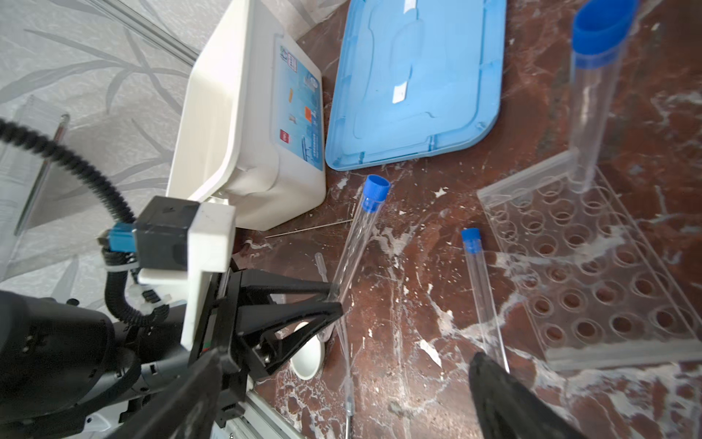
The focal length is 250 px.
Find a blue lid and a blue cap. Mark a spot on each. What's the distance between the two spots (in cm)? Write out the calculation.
Blue lid: at (415, 105), depth: about 32.2 cm
Blue cap: at (376, 188), depth: about 15.2 cm
Difference across the image: about 14.3 cm
Depth difference = 32.2 - 15.2 = 17.0 cm
Straight-line distance = sqrt(difference across the image^2 + depth difference^2) = sqrt(14.3^2 + 17.0^2) = 22.2 cm
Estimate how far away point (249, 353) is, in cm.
18.1
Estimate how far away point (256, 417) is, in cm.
40.1
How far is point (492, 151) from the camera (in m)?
0.253
